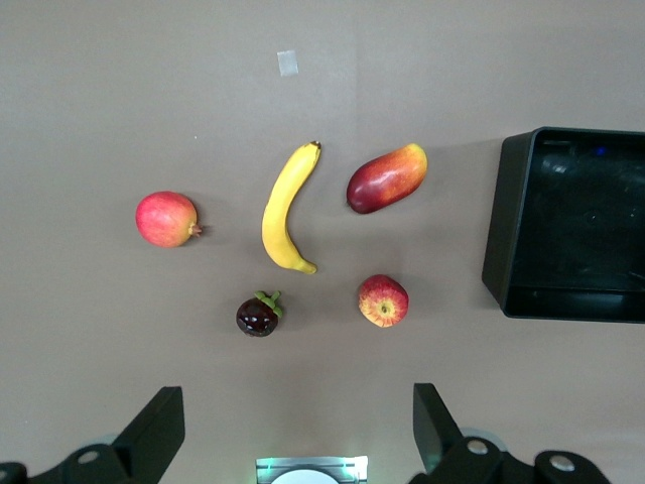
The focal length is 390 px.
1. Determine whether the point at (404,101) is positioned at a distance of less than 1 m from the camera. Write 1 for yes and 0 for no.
1
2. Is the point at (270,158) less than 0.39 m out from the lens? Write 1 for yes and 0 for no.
0
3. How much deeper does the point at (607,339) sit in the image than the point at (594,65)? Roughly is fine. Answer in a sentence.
Along the optical axis, the point at (607,339) lies beyond the point at (594,65) by 0.10 m.
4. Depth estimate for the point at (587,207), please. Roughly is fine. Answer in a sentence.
The distance between the lens and the point at (587,207) is 0.57 m.
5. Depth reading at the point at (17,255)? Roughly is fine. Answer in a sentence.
The camera sees the point at (17,255) at a depth of 0.59 m.
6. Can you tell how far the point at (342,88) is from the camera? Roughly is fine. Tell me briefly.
The point at (342,88) sits 0.53 m from the camera.
